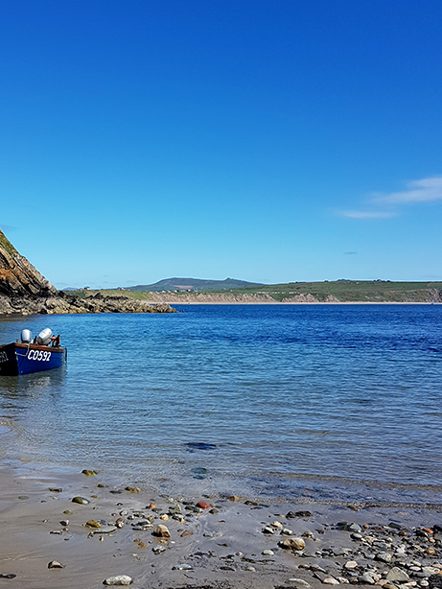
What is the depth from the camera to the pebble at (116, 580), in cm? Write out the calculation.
Opposite edges: (102, 581), (133, 581)
True size across the view ~ 30.7 cm
Size in the image = 133 - 102 = 31 px
Focal length ~ 540 px
Depth = focal length * true size / size in the image = 540 * 30.7 / 31 = 534.8 cm
